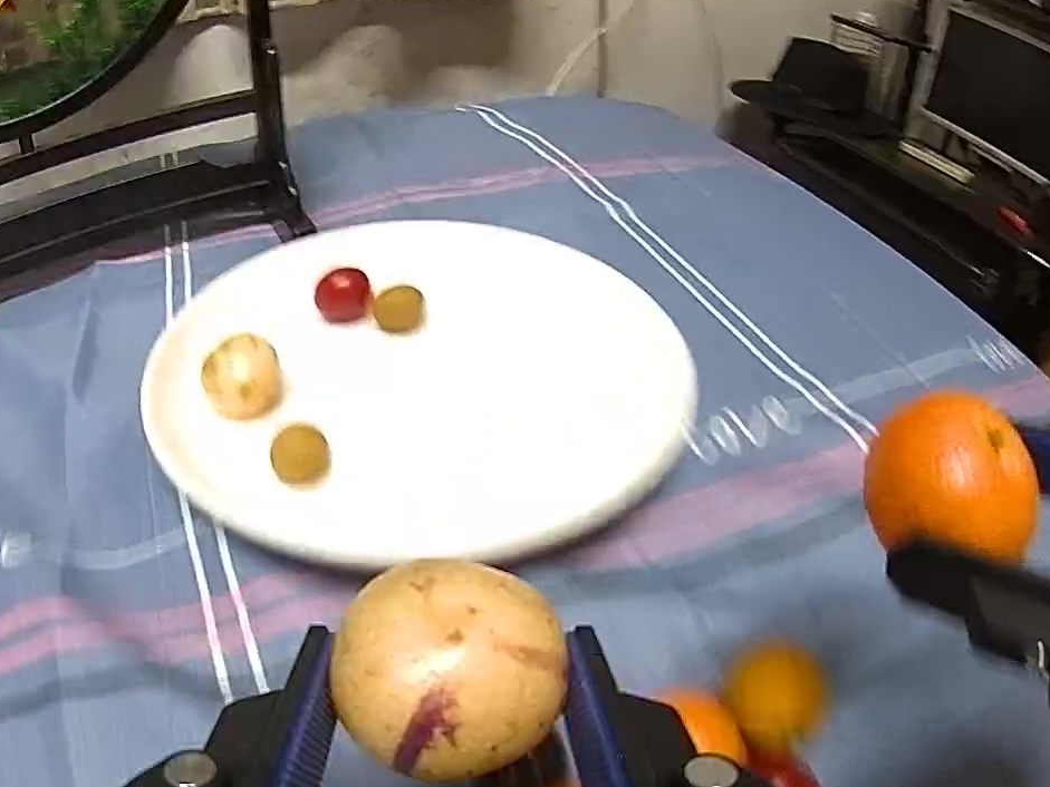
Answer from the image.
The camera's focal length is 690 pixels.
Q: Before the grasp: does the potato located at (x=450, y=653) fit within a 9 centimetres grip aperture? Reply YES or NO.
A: YES
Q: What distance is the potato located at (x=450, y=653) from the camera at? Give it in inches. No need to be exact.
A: Depth: 4 inches.
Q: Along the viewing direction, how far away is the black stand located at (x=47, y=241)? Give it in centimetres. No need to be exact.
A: 40 centimetres, roughly.
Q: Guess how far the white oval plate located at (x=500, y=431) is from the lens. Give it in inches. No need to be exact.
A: I'd estimate 12 inches.
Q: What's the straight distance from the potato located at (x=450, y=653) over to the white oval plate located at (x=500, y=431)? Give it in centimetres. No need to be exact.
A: Straight line: 22 centimetres.
